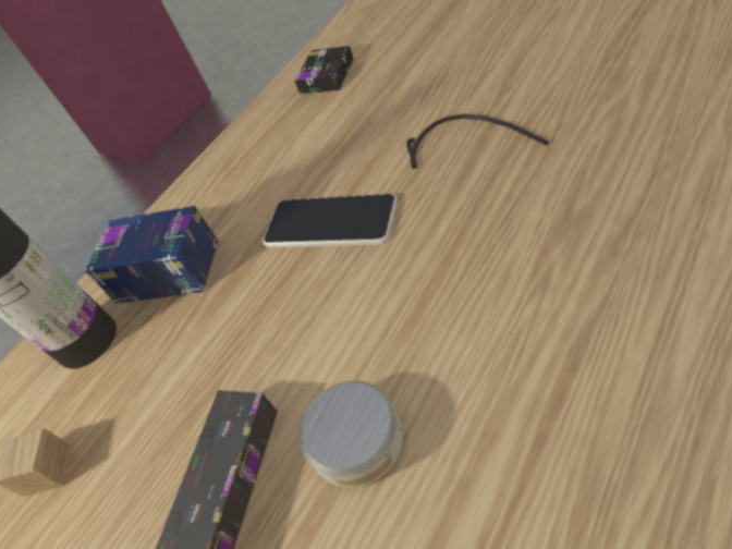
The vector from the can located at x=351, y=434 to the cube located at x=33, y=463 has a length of 30.4cm.
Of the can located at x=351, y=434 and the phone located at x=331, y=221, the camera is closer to the can.
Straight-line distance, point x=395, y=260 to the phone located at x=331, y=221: 10.4cm.
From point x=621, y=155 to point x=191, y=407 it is 53.1cm.
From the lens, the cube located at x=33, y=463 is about 53.5cm away.
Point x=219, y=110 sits 259.7cm from the camera.
